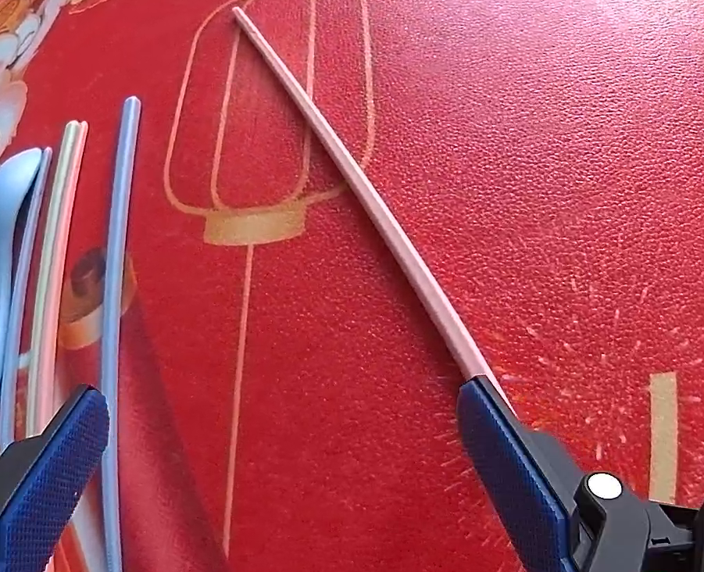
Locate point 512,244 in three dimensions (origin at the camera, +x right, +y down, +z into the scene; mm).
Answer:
(51, -12, 146)

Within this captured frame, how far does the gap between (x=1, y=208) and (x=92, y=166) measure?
0.052 m

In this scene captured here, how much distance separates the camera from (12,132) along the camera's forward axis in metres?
0.231

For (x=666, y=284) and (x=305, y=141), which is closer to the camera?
(x=666, y=284)

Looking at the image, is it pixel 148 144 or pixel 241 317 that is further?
pixel 148 144

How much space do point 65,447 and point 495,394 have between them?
95 millimetres

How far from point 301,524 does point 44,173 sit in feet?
0.670

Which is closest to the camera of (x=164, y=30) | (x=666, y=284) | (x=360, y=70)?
(x=666, y=284)

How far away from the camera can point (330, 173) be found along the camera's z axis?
16.8 cm

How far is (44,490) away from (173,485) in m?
0.078

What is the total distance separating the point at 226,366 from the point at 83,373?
6.5 cm

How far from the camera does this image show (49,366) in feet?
0.550

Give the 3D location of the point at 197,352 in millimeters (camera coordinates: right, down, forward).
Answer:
(-53, 23, 159)

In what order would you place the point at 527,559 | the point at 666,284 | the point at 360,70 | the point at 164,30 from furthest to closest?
1. the point at 164,30
2. the point at 360,70
3. the point at 666,284
4. the point at 527,559

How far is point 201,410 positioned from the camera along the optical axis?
0.152 m

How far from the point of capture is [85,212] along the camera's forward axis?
192 millimetres

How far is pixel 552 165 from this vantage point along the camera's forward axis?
15.1 cm

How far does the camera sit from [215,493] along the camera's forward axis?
0.143 meters

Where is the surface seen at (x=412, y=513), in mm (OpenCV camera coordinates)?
(20, 66, 129)

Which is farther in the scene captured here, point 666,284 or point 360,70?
point 360,70

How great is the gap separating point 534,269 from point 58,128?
0.241m

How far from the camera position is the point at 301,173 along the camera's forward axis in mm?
171

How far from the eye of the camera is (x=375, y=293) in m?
0.152
